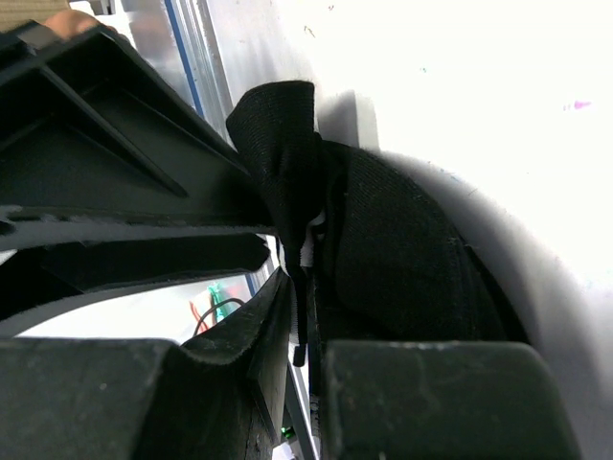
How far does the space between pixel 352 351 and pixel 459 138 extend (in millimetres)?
50

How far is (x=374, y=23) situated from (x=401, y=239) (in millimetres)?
48

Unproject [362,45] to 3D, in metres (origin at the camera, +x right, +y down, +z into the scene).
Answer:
(0.011, -0.042, 0.087)

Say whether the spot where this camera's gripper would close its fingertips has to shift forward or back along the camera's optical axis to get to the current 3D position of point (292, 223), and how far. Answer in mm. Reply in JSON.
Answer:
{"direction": "back", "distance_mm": 28}

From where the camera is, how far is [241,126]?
0.363 feet

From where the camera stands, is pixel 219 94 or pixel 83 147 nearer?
pixel 83 147

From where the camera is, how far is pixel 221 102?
0.223 metres

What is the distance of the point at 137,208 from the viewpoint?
0.343 ft

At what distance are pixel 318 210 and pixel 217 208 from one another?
32 millimetres

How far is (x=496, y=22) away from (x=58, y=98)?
0.357 ft

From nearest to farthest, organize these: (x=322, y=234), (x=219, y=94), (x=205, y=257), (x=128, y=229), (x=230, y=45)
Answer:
(x=128, y=229)
(x=322, y=234)
(x=205, y=257)
(x=230, y=45)
(x=219, y=94)

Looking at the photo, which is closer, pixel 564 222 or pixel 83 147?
pixel 564 222

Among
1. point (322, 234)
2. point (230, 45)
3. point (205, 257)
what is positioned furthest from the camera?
point (230, 45)

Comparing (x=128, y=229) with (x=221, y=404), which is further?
(x=128, y=229)

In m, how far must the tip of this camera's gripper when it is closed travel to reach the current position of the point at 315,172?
0.049

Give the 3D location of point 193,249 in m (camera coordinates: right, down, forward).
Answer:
(-0.049, 0.009, 0.153)

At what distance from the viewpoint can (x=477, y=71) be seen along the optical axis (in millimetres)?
62

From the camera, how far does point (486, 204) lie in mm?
70

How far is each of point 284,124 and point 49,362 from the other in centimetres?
8.6

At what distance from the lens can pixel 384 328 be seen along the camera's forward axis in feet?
0.288

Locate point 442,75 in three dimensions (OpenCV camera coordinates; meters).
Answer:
(0.024, -0.028, 0.069)

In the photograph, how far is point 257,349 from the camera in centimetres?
8.0

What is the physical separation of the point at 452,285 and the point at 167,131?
0.315ft

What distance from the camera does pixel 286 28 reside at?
11.8 cm

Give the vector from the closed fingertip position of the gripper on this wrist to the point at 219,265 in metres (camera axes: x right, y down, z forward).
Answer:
(-0.033, -0.003, 0.004)

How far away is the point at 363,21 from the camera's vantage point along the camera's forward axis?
8.4 cm

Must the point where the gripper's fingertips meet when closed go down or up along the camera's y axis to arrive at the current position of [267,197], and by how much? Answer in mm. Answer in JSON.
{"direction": "up", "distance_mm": 28}
